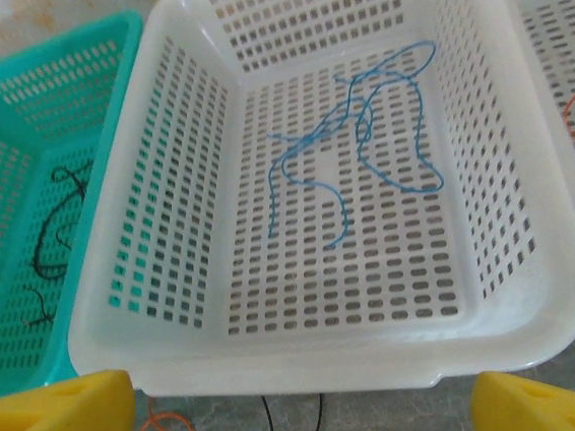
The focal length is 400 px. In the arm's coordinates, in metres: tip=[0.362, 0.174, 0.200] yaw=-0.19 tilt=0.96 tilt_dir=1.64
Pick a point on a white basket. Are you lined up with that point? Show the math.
White basket: at (465, 279)
Where the gripper would land, going straight down: (405, 419)
Gap right in the image ~ 0.049 m
Gap up in the image ~ 0.083 m
Image right, in the arm's axes = (cos(yaw), sin(yaw)) = (cos(-0.19), sin(-0.19)) = (0.982, -0.189)
Image up, in the arm's axes = (-sin(yaw), cos(yaw)) = (0.189, 0.982)
Move = gap right * image right + gap up * image up = 0.049 * (0.982, -0.189) + 0.083 * (0.189, 0.982) = (0.064, 0.072) m
New position = tip + move = (0.362, 0.174) + (0.064, 0.072) = (0.426, 0.246) m
Distance to move = sqrt(0.064**2 + 0.072**2) = 0.096 m
Lined up (within 0.02 m)? 0.096 >= 0.02, so no
